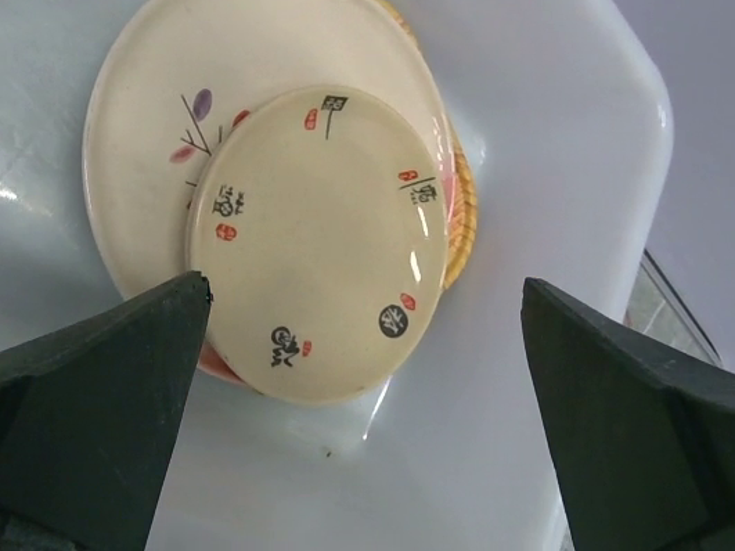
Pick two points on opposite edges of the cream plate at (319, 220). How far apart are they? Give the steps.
Real span ≈ 15.1 cm
Edge pixels: (280, 97), (359, 392)
Apparent span = √((359 − 280)² + (392 − 97)²) = 305 px
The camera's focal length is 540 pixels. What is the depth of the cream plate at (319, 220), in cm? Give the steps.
Depth = focal length × real span ÷ apparent span = 540 × 15.1 ÷ 305 = 26.7 cm
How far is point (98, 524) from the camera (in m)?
0.094
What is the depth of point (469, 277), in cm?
35.4
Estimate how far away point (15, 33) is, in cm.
22.7
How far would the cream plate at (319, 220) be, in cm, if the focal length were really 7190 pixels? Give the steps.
Depth = focal length × real span ÷ apparent span = 7190 × 15.1 ÷ 305 = 356.0 cm
